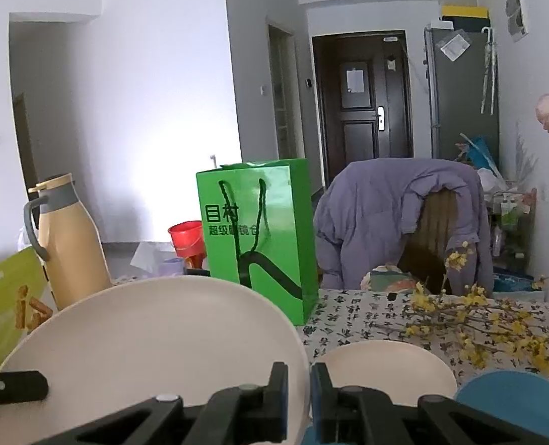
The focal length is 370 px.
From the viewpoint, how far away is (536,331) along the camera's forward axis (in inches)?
20.37

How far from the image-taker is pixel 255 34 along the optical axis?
3.25m

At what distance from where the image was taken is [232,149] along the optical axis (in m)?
3.08

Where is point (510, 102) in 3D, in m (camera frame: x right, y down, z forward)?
(1.646, -0.936, 2.200)

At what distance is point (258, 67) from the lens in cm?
335.0

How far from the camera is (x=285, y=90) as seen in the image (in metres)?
4.27

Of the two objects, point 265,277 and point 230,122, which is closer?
point 265,277

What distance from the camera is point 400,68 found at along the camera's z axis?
448.3 cm

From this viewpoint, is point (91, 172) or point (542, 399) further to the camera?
point (91, 172)

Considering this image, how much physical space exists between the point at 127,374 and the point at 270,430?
0.15m

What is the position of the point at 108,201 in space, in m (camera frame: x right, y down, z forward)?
(-1.793, -0.272, 3.780)

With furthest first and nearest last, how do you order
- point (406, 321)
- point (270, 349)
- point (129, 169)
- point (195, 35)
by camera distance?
1. point (129, 169)
2. point (195, 35)
3. point (406, 321)
4. point (270, 349)

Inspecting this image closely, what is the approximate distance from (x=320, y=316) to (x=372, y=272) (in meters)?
0.49

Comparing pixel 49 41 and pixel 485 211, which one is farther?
pixel 49 41

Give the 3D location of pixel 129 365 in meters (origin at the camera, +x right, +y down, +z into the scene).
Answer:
(-0.090, 0.084, 0.204)

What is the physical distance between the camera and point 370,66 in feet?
15.22

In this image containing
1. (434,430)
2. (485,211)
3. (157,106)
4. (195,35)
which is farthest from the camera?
(157,106)

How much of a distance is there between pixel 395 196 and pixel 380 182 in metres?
0.07

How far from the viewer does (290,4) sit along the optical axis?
13.442 feet

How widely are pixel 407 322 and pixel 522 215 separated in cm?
166.1

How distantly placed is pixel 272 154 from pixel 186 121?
94.4cm

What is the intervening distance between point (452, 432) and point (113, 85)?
12.863 feet

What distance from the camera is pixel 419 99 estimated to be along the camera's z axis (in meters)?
4.50
